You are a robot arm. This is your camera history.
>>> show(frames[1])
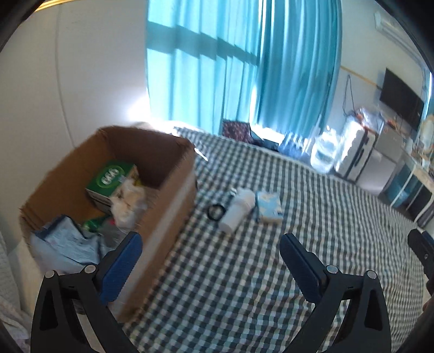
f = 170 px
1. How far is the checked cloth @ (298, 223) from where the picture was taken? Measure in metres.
0.324 metres.
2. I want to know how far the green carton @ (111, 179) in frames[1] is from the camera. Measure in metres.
0.290 metres.
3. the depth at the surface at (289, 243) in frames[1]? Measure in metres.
0.089 metres.
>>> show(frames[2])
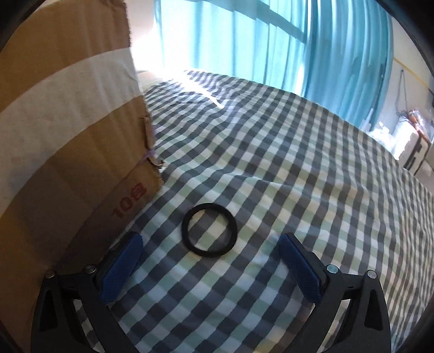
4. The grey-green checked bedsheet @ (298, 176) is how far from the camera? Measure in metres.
0.137 metres.
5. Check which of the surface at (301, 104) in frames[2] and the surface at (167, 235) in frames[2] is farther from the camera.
The surface at (301, 104) in frames[2].
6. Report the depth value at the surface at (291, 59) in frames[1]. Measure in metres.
1.290 metres.
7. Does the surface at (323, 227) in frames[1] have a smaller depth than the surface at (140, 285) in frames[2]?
No.
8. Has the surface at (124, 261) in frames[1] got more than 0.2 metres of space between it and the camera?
No.
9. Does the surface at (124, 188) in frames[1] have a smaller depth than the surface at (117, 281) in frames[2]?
No.
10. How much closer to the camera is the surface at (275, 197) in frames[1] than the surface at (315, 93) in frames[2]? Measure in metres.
0.936 metres.
